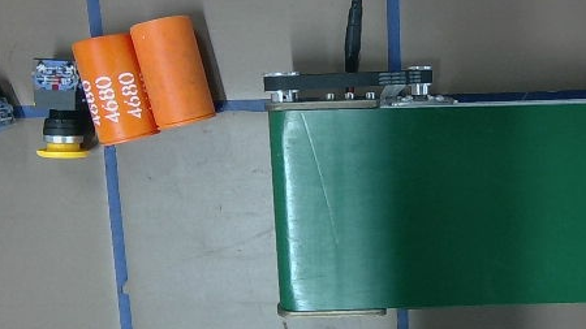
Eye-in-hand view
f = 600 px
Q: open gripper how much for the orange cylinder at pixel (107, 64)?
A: 4.2 cm
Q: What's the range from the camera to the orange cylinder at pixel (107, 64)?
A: 45.0 cm
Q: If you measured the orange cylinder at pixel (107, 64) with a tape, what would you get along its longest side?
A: 8.0 cm
